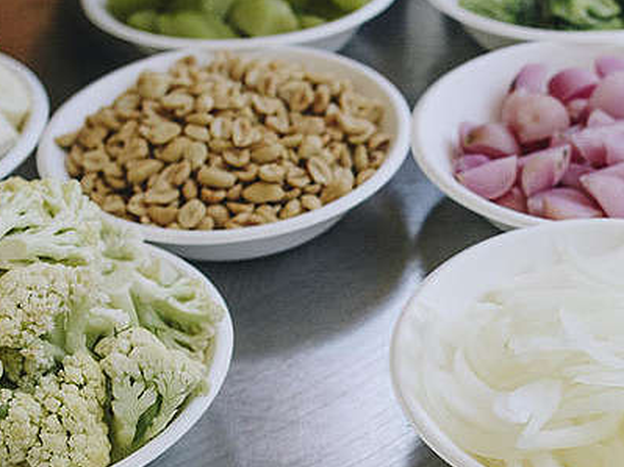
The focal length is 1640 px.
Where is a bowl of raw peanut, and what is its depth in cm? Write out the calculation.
Position in the image: (232, 147)
Edge pixels: (36, 156), (407, 138)
Span in pixels = √((407 − 36)² + (156 − 138)²) = 371 px
True span ≈ 17.3 cm
Depth = focal length × true span ÷ span in pixels = 1640 × 17.3 ÷ 371 = 76.5 cm
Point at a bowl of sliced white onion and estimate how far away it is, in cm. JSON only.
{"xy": [616, 366], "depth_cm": 62.5}
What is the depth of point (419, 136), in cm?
78.1
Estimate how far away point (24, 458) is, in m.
0.604
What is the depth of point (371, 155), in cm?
78.4
